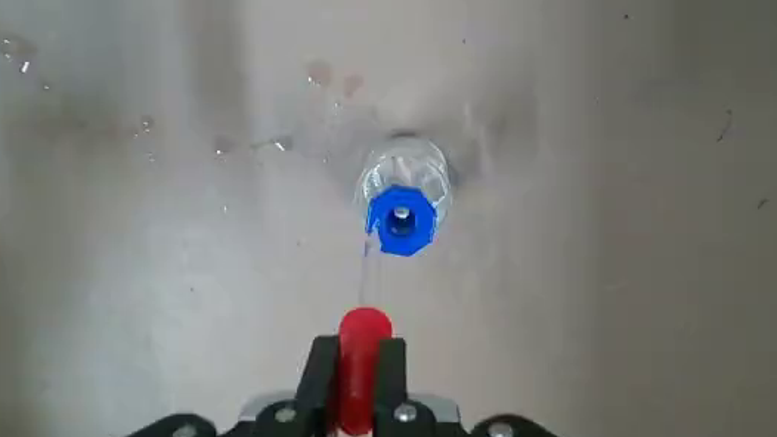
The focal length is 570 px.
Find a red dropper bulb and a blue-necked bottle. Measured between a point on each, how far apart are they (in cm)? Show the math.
Red dropper bulb: pixel (362, 343), depth ≈ 15.1 cm
Blue-necked bottle: pixel (402, 217), depth ≈ 30.1 cm
Difference across the image ≈ 2.3 cm
Depth difference = 30.1 − 15.1 = 15.0 cm
Distance = √(difference across the image² + depth difference²) = √(2.3² + 15.0²) = 15.2 cm
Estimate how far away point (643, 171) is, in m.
0.382
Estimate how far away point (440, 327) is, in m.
0.415
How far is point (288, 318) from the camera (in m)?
0.422
